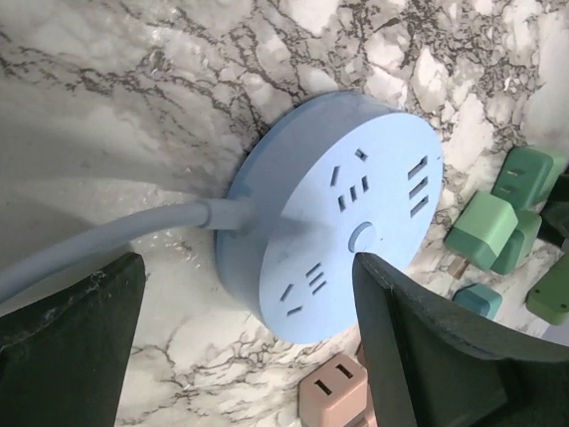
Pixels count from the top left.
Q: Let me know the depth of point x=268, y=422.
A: 10.6 in
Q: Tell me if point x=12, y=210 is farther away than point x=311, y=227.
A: no
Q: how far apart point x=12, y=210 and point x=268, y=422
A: 8.3 in
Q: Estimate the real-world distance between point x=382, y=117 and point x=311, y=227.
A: 1.8 in
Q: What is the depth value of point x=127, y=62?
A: 4.7 in
